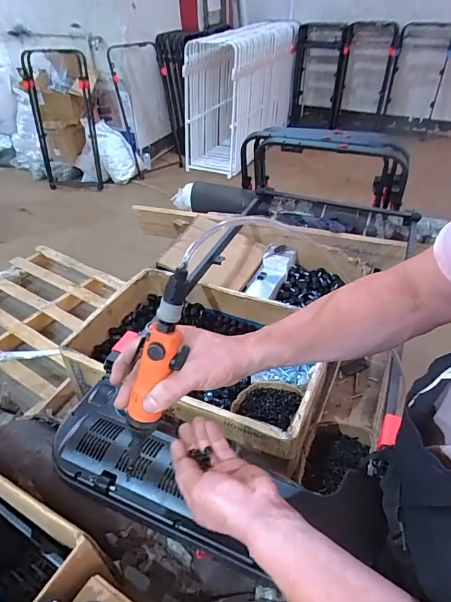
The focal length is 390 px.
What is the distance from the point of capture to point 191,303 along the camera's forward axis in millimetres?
1050

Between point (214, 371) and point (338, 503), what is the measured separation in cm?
26.4

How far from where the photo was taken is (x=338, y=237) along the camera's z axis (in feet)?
3.82

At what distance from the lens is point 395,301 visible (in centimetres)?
46.7

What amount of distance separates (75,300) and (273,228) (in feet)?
4.62

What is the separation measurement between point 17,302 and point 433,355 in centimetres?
218.8

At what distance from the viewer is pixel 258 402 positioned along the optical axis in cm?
84.7

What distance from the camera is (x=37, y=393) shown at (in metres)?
1.68

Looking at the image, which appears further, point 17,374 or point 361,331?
point 17,374

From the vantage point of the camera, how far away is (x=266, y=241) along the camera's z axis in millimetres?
1260

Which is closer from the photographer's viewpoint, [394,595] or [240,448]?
[394,595]

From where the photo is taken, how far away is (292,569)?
0.37m

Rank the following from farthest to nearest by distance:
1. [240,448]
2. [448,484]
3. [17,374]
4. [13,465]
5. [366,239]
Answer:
[17,374], [366,239], [240,448], [13,465], [448,484]

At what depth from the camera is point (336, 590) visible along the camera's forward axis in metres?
0.35

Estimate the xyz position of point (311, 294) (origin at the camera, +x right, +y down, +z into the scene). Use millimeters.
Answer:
(254, -18, 1148)

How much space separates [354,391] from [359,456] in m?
0.22

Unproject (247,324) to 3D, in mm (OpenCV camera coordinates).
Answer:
(56, 59, 999)

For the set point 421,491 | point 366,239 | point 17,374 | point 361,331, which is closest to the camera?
point 421,491

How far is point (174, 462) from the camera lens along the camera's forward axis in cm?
51.2

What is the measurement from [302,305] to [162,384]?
75.8cm

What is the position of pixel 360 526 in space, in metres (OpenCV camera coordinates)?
(0.172, 0.288, 0.499)

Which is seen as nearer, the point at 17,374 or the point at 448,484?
the point at 448,484

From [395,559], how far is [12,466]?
0.56 m
